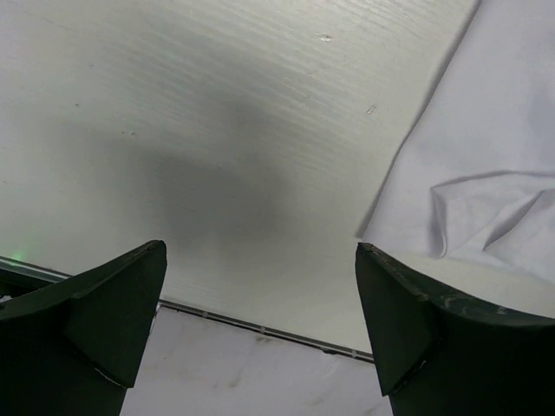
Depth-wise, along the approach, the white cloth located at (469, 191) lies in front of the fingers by 78 millimetres.
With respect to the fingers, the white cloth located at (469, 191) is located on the right.
